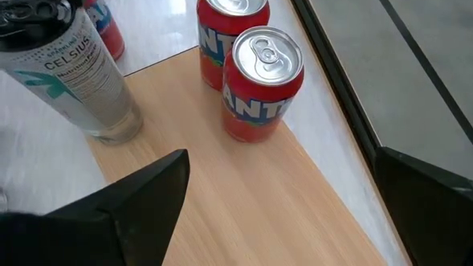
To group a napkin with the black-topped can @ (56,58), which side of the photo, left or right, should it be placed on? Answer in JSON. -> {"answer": "left"}
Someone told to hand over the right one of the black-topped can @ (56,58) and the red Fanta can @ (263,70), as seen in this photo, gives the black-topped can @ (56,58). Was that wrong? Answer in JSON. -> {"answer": "yes"}
